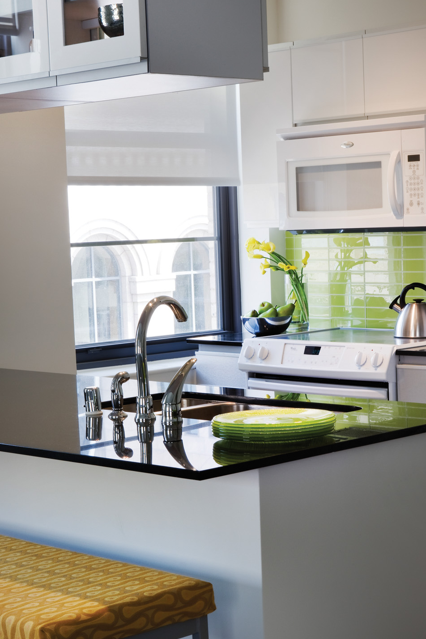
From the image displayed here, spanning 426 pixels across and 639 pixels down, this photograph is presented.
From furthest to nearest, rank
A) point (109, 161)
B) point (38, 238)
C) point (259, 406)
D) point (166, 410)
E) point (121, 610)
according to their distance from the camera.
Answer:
point (109, 161) → point (38, 238) → point (259, 406) → point (166, 410) → point (121, 610)

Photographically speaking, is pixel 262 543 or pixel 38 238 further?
pixel 38 238

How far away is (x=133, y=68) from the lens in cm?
220

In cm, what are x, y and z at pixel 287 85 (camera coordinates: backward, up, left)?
(-471, 112, -36)

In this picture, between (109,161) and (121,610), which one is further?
(109,161)

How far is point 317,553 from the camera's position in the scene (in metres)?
2.14

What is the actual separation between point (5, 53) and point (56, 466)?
1.06 meters

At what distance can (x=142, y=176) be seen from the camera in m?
4.85

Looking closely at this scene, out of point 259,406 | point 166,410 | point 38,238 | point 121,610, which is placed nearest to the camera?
point 121,610

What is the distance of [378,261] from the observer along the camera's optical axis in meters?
4.91

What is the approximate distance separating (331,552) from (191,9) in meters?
1.27

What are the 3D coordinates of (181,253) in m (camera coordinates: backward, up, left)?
(-5.29, 0.35, 0.17)

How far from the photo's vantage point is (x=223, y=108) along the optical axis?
5259 millimetres

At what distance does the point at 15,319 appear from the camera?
3.82 metres

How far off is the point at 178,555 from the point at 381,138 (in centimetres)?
257

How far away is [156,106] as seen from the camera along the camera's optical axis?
4.92 metres

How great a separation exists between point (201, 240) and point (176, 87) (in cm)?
294

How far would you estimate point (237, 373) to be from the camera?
4802 mm

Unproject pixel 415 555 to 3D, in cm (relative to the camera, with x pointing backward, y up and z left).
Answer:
(-237, -58, -50)

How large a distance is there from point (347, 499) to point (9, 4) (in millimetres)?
1477

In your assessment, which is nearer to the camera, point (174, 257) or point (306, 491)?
point (306, 491)

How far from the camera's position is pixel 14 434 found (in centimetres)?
234

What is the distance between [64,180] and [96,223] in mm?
943
